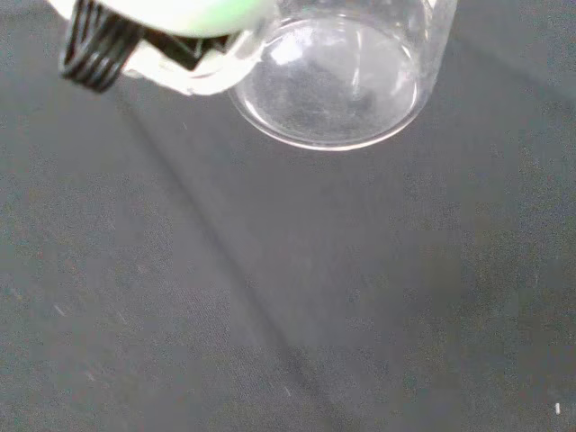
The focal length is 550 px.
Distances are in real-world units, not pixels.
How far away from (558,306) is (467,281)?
0.03 meters

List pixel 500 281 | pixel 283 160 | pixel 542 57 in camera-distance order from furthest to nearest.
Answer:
pixel 542 57 > pixel 283 160 > pixel 500 281

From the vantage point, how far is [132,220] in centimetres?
23.6

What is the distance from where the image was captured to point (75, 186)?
249 mm

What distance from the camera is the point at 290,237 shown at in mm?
233

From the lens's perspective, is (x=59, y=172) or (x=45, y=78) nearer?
(x=59, y=172)

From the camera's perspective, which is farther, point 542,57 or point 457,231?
point 542,57

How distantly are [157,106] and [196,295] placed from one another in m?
0.13

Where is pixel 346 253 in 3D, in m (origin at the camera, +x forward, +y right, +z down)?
(0.228, 0.023, 0.015)

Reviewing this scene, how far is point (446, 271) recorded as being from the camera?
0.22m

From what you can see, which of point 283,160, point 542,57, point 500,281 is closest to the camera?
point 500,281

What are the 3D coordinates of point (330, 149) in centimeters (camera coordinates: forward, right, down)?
(27.5, 2.0, -3.4)

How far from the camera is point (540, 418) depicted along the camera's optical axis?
7.18 inches

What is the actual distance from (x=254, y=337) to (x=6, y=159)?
0.15 meters

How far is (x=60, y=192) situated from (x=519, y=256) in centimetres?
20.0

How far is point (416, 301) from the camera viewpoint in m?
0.21

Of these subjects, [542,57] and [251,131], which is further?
[542,57]

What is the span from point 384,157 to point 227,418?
0.15 m

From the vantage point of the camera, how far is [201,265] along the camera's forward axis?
220 mm

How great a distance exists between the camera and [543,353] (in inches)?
7.83

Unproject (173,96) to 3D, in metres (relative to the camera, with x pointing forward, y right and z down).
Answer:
(0.302, -0.064, -0.066)

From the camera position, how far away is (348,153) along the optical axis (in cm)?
27.7

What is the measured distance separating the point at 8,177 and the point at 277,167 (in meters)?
0.12
